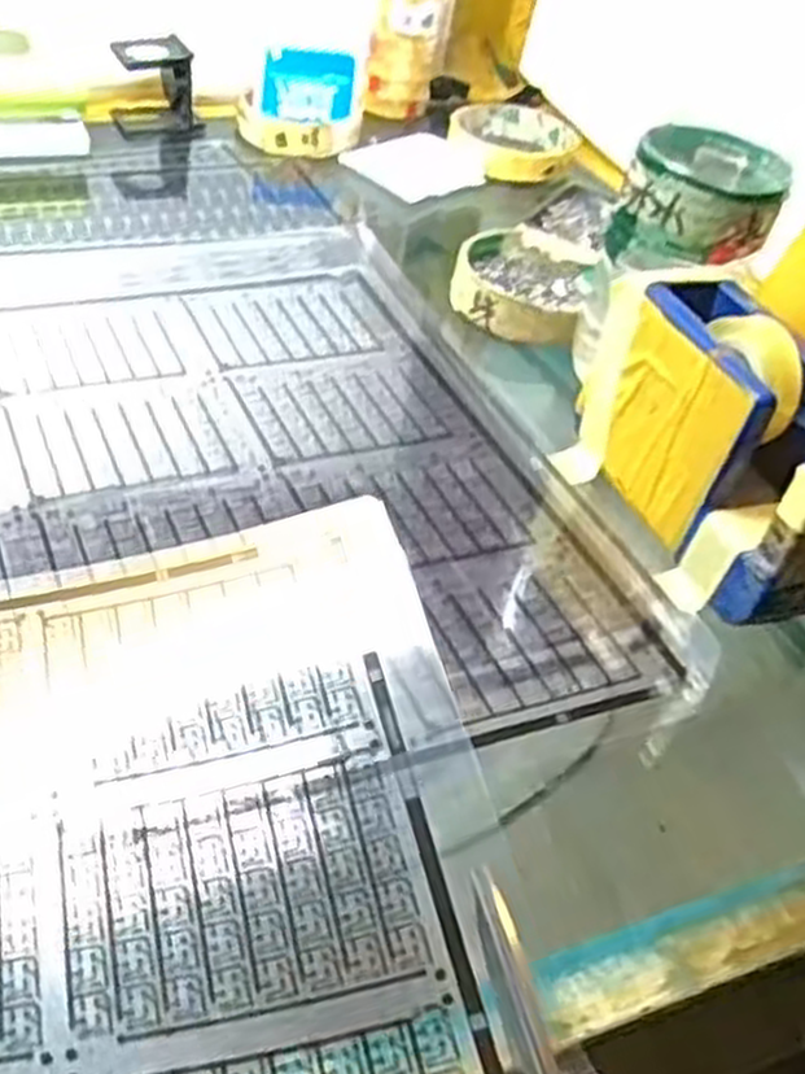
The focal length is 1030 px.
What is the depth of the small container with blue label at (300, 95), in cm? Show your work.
Edge pixels: (238, 107), (362, 106)
Actual size ~ 8.0 cm
Apparent size = sqrt((362 - 238)**2 + (107 - 106)**2) = 124 px
Distance = focal length * actual size / apparent size = 1030 * 8.0 / 124 = 66.5 cm
